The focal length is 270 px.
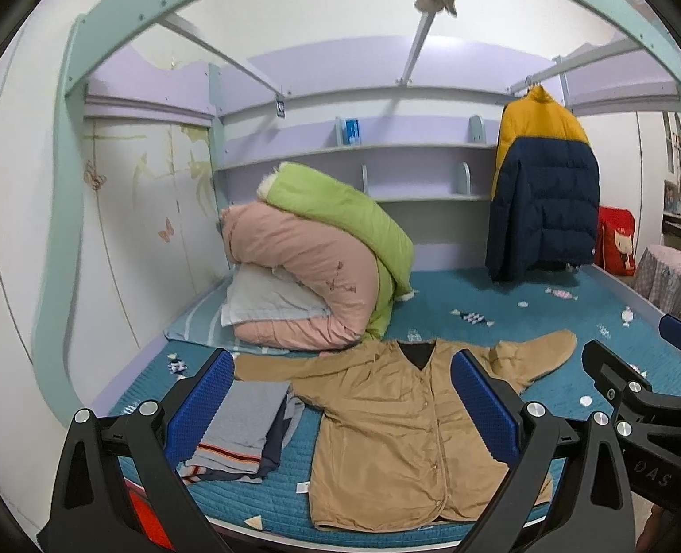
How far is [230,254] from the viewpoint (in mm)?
845

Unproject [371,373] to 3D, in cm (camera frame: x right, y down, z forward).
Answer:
(7.8, 24.2, 64.8)

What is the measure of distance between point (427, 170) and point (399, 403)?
0.95 metres

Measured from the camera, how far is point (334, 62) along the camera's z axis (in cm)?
92.9

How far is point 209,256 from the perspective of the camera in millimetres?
1135

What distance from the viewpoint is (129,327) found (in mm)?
650

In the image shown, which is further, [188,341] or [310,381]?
[188,341]

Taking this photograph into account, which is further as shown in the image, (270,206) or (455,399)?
(270,206)

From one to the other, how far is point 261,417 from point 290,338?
0.30 m

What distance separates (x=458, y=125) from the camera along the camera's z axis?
99.8cm

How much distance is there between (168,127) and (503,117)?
1271mm

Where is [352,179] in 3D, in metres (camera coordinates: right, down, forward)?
(0.052, -0.420, 1.117)

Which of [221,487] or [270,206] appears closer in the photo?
[221,487]

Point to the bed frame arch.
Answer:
[120,25]

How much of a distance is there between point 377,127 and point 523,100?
653mm

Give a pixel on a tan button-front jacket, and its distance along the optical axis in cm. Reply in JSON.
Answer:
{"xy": [386, 427], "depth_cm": 48.0}

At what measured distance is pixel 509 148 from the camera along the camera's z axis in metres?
0.73

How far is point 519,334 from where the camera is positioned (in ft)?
2.36

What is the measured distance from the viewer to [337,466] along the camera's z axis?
0.41 meters
